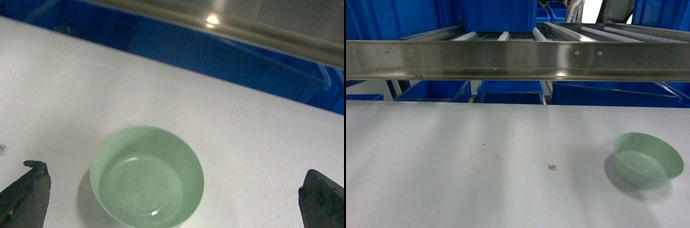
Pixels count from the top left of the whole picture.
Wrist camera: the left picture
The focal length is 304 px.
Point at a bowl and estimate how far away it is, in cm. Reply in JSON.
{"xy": [147, 178], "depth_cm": 35.6}
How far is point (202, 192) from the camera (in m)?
0.306
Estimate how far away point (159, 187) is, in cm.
35.2
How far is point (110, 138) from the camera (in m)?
0.330
